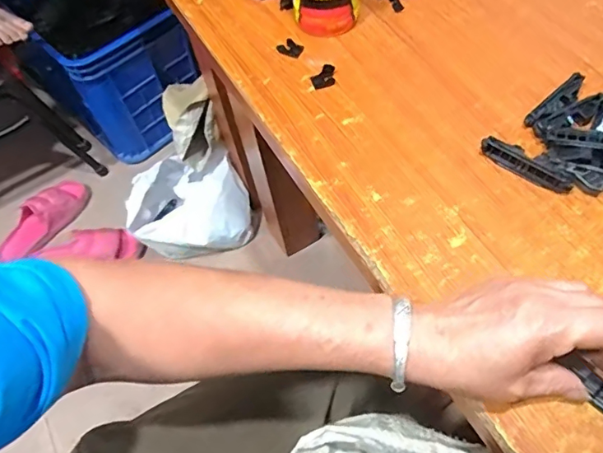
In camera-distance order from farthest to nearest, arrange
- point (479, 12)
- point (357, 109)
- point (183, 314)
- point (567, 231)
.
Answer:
point (479, 12) > point (357, 109) > point (567, 231) > point (183, 314)

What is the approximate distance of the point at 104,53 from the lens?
103.9cm

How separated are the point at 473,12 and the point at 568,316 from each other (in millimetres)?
401

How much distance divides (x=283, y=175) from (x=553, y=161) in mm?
537

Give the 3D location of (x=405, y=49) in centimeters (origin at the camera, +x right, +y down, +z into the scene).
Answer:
(11.1, -18.8, 53.0)

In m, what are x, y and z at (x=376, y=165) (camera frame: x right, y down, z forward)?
(0.067, -0.055, 0.448)

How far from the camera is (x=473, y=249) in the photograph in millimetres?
396

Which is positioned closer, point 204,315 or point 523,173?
point 204,315

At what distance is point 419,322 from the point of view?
313mm

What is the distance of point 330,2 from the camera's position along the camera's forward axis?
20.22 inches

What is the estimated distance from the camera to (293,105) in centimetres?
50.0

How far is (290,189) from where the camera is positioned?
3.041 feet

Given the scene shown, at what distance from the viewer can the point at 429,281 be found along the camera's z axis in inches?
15.22

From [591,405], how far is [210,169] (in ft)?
2.803

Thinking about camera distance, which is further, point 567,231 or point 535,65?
point 535,65

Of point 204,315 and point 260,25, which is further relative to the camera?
point 260,25

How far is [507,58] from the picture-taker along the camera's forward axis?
513 mm

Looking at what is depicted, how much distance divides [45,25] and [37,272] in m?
1.104

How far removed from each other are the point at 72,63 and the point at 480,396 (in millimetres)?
1009

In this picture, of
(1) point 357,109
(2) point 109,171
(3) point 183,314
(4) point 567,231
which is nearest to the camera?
(3) point 183,314

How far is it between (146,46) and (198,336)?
0.921m

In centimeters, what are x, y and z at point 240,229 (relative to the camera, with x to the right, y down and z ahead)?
(-12.7, 0.6, 106.9)

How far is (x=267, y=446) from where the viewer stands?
1.449 ft
